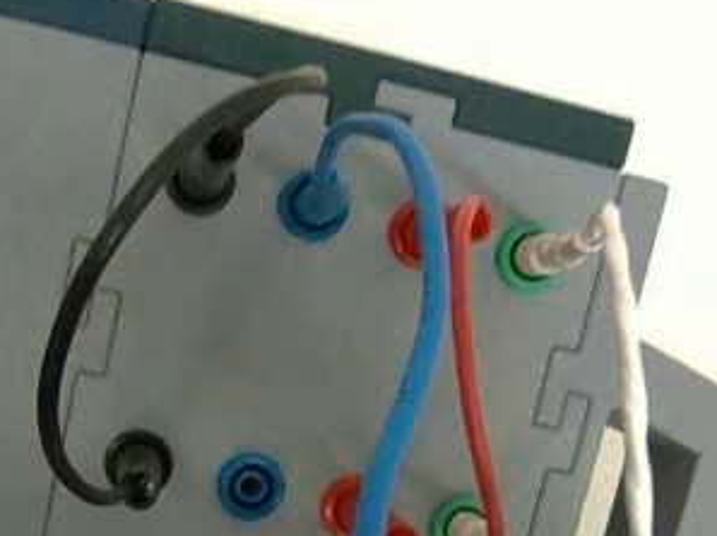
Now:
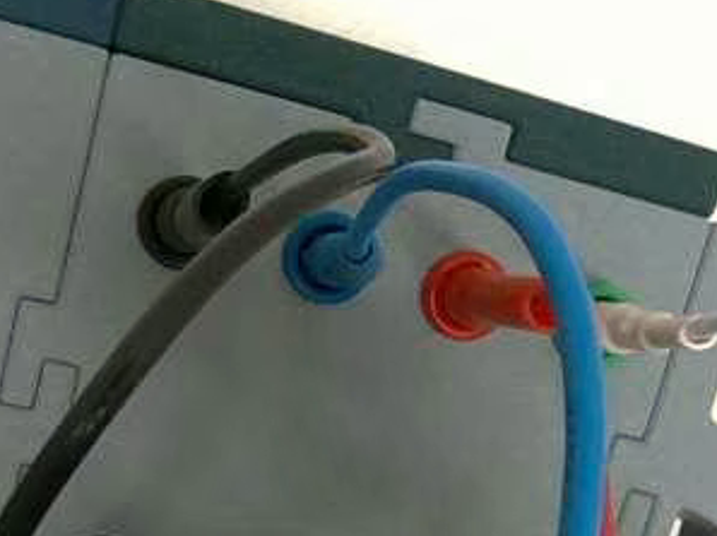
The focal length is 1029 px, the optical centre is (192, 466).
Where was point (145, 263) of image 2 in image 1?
[171, 211]
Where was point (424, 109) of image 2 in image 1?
[386, 89]
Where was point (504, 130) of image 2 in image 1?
[449, 104]
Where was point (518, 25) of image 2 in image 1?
[485, 38]
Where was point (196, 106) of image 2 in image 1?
[207, 91]
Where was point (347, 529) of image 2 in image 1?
[336, 425]
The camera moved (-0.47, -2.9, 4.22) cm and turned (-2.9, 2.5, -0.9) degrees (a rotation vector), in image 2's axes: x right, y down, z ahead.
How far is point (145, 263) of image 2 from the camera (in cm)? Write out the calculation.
In image 1: (171, 211)
Lens distortion: small
Without the rotation = (171, 211) rotated by (2.9, -2.5, 0.9) degrees = (130, 154)
Disparity in y = 154 - 263 = -109 px
Pixels from centre = 154 - 466 = -312 px
Depth = (focal length * move down - pixels from centre * move ahead) / disparity = (1029 * (-2.9) - (-312) * 4.22) / (-109) = (-2984.1 - (-1316.64)) / (-109) = -1667.46 / (-109) = 15.3 cm
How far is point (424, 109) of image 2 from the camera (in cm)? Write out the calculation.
In image 1: (386, 89)
Lens distortion: small
Without the rotation = (386, 89) rotated by (2.9, -2.5, 0.9) degrees = (350, 35)
Disparity in x = 350 - 424 = -74 px
Pixels from centre = 350 - 192 = 158 px
Depth = (focal length * move right - pixels from centre * move ahead) / disparity = (1029 * (-0.47) - 158 * 4.22) / (-74) = (-483.63 - 666.76) / (-74) = -1150.39 / (-74) = 15.5 cm
